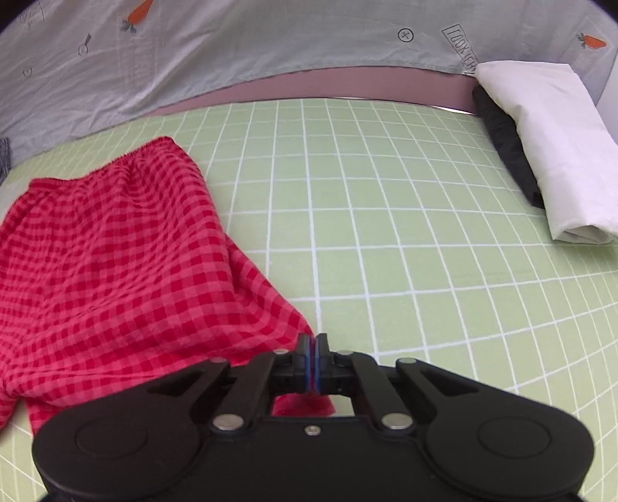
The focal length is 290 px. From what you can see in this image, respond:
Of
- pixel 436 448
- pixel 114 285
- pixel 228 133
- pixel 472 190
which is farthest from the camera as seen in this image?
pixel 228 133

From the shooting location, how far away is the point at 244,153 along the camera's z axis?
12.47 inches

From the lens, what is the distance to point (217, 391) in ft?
0.246

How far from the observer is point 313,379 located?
101 millimetres

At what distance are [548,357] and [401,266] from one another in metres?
0.166

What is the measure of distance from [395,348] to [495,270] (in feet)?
0.433

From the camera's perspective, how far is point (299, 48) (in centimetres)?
35.7

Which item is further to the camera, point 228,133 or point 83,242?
point 228,133

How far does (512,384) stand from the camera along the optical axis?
0.580 feet

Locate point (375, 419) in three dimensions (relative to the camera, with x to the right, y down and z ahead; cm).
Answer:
(1.3, 3.3, 5.7)

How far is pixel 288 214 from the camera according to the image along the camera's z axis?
0.862ft

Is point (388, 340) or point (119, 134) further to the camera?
point (119, 134)

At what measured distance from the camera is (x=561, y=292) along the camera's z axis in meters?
0.224

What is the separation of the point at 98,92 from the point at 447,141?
0.603 metres

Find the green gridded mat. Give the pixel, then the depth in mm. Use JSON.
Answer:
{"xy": [387, 232], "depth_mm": 254}

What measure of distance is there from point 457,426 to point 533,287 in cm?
25.5

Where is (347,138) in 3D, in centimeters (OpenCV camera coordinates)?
(4.0, -16.6, 34.0)

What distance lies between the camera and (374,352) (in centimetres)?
19.4
